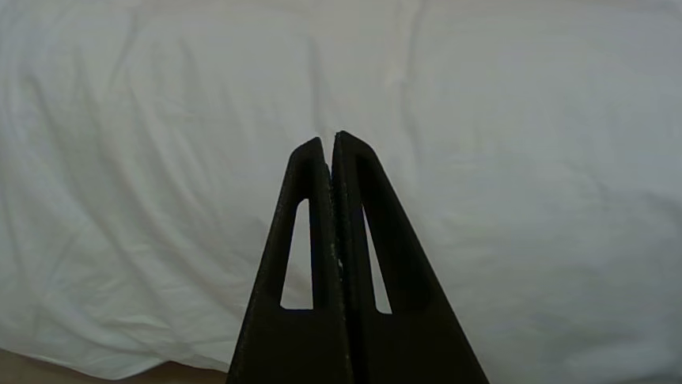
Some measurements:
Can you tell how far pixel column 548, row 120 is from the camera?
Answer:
48 cm
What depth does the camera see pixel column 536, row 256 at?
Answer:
47 cm
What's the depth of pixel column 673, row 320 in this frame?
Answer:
48 cm
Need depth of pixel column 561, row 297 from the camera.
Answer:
48 cm
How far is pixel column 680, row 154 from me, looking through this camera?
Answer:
46 cm
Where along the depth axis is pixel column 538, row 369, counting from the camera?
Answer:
50 cm
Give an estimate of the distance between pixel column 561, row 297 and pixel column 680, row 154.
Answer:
15 cm
